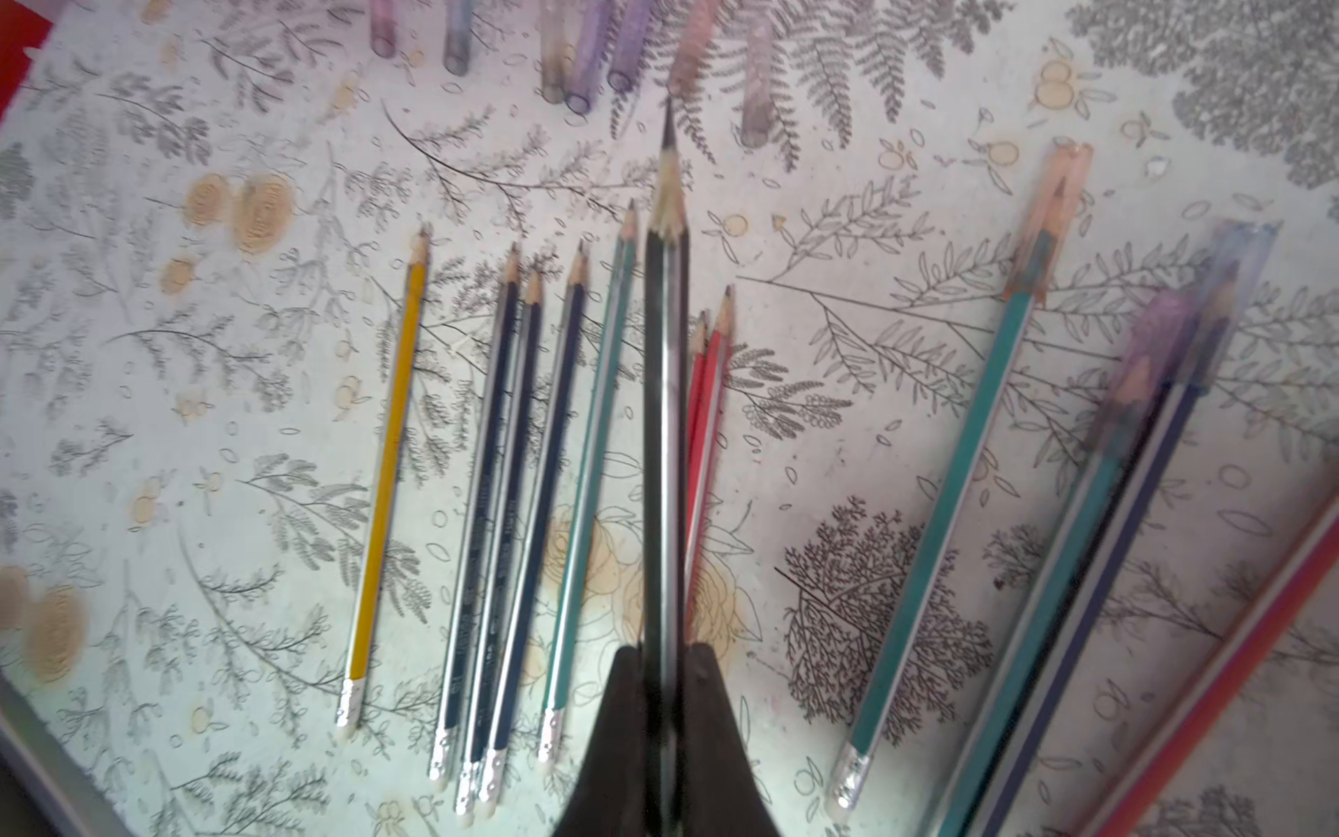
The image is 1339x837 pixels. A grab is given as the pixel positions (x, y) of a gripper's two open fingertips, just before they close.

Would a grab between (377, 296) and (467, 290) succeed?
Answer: No

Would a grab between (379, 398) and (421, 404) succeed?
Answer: Yes

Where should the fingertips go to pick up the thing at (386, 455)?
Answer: [[363, 460], [419, 464]]

